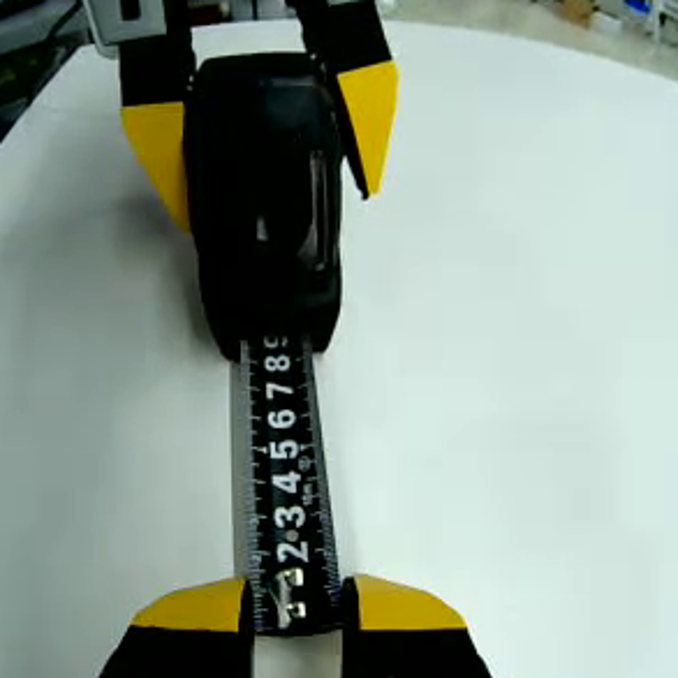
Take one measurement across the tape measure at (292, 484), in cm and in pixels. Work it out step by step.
Physical span ≈ 2.4 cm
Opposite edges: (242, 490), (327, 480)
Apparent span = √((327 − 242)² + (490 − 480)²) = 86 px
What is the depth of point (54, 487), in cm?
13.8
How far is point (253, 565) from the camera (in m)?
0.117
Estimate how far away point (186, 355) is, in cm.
16.6
